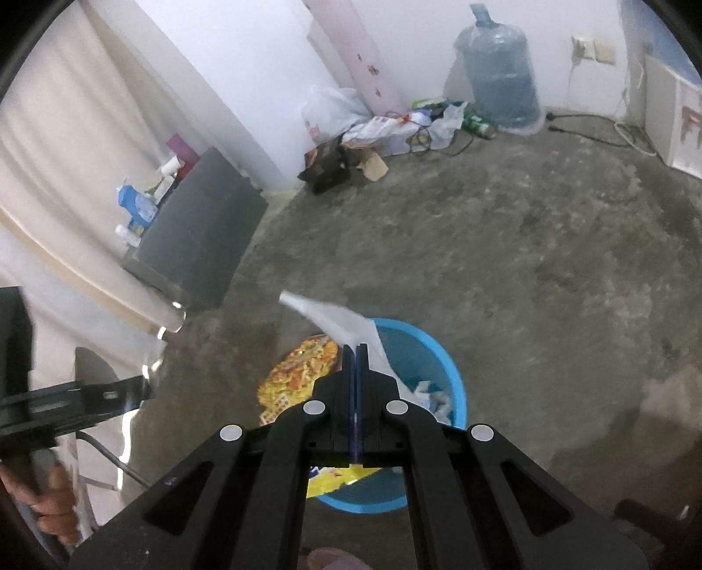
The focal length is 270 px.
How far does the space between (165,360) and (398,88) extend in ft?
5.039

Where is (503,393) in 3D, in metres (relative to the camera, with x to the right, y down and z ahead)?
(0.256, 0.175, 0.399)

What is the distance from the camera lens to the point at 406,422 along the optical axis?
0.068m

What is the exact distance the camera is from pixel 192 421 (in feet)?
2.267

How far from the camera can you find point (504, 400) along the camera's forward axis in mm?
391

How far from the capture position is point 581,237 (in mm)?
444

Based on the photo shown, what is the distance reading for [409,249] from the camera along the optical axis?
25.54 inches

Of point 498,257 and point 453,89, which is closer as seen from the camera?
point 498,257

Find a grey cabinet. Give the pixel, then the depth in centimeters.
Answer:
[197, 236], 84.4 centimeters

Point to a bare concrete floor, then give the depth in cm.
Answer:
(482, 228), 57.8 cm

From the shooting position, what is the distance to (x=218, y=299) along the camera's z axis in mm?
926

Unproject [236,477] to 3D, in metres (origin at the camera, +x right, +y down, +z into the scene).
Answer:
(-0.028, 0.043, 0.048)

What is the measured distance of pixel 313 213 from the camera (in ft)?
3.022

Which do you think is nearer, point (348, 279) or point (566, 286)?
point (566, 286)

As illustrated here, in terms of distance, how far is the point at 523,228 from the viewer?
52.7cm

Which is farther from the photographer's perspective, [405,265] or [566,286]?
[405,265]

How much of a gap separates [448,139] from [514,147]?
22.6cm

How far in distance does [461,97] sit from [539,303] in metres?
0.924

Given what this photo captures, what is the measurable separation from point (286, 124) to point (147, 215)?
67.0 centimetres
